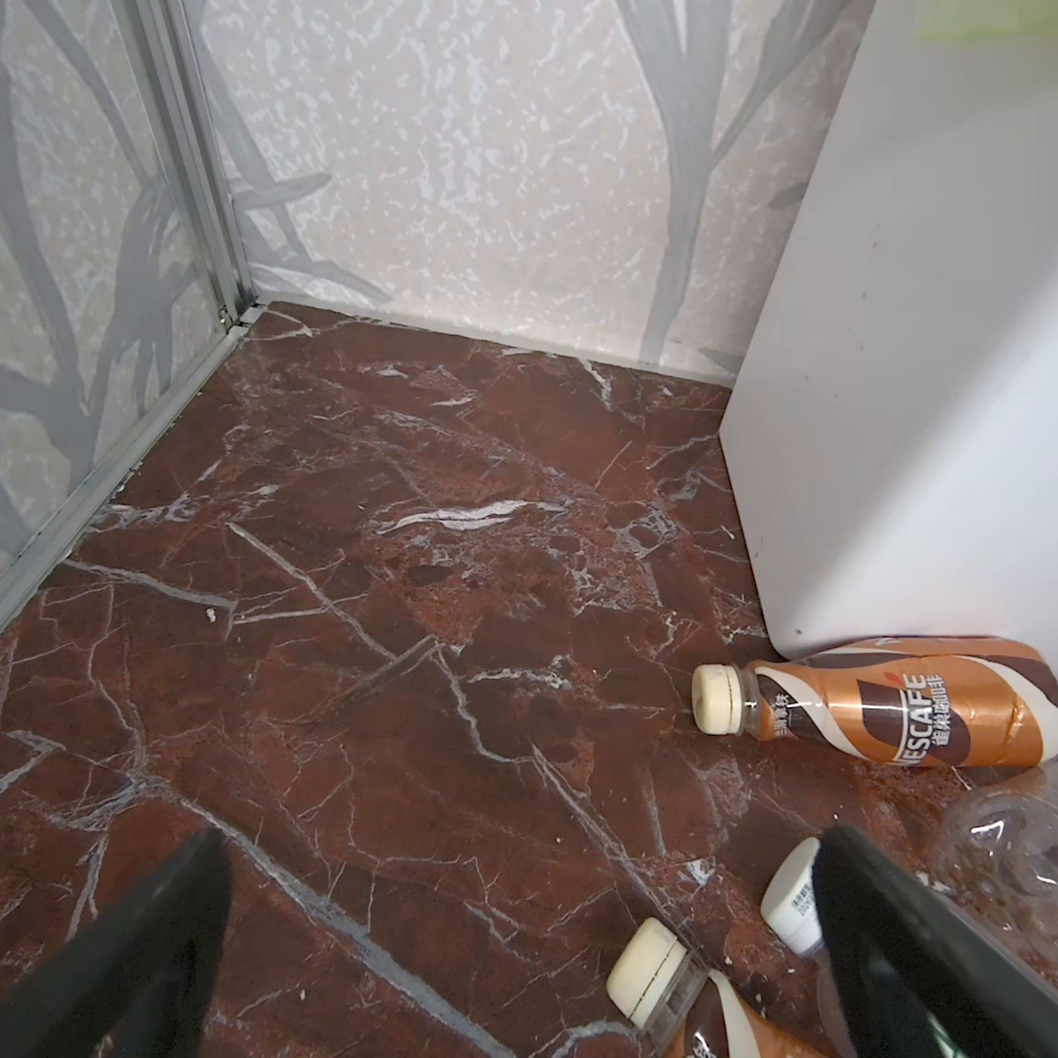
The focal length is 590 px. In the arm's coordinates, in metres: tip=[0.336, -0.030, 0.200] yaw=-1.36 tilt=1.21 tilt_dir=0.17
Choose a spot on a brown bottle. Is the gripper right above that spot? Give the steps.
Brown bottle: pixel (916, 699)
Spot straight below the gripper: (466, 1013)
Gap right in the image ≈ 0.200 m
Gap up in the image ≈ 0.102 m
Image right, in the arm's axes = (cos(yaw), sin(yaw)) = (cos(-1.36), sin(-1.36)) = (0.209, -0.978)
Image up, in the arm's axes = (-sin(yaw), cos(yaw)) = (0.978, 0.209)
Move = gap right × image right + gap up × image up = 0.200 × (0.209, -0.978) + 0.102 × (0.978, 0.209) = (0.142, -0.174) m
Target = tip + move = (0.336, -0.030) + (0.142, -0.174) = (0.478, -0.204) m
Length of the move = √(0.142² + (-0.174)²) = 0.225 m
Lined up (within 0.02 m)? 0.225 ≥ 0.02, so no
